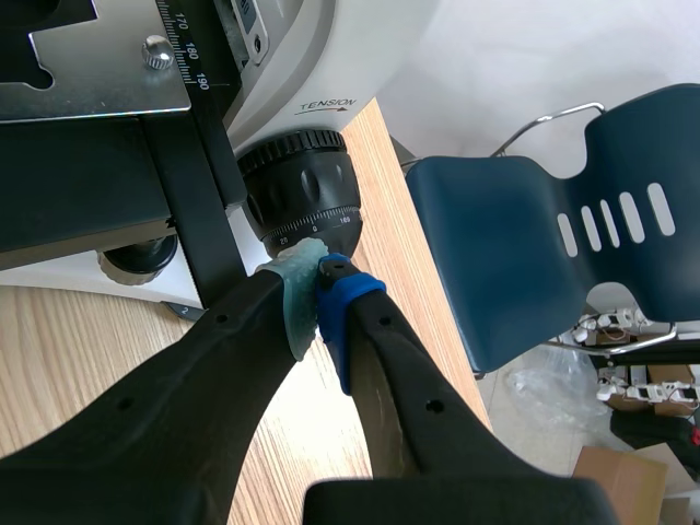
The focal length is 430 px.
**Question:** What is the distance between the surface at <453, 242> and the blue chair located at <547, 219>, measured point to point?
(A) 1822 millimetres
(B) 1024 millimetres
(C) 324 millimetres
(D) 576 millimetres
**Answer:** C

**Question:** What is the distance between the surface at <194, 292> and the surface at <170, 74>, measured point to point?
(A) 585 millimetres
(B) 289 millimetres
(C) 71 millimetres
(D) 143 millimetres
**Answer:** D

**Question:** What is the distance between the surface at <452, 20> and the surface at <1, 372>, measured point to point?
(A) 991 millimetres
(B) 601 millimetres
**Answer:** A

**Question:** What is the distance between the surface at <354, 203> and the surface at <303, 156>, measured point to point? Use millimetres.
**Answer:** 30 millimetres

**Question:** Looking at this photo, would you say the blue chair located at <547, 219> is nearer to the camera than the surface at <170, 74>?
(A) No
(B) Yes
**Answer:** A

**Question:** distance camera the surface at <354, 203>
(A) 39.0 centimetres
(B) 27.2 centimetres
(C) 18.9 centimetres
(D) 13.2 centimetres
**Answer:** C

